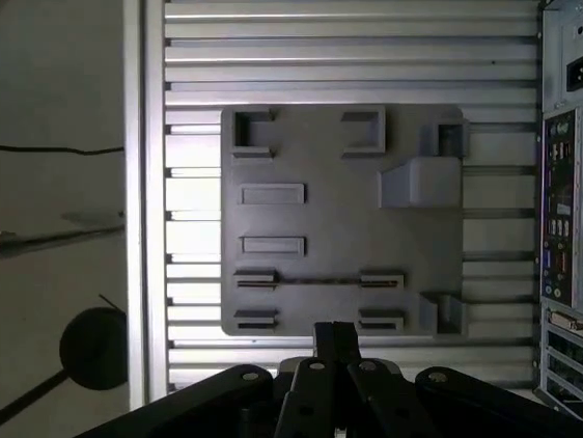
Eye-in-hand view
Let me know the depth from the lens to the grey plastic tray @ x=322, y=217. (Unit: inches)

The camera is 14.4 in from the grey plastic tray @ x=322, y=217.

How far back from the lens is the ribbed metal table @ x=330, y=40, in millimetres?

It's about 367 mm away.

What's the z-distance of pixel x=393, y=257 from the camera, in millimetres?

Depth: 367 mm.

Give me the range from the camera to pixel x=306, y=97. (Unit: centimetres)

Close to 37.0 cm.

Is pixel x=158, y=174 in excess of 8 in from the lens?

Yes.

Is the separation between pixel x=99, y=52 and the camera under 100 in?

Yes.

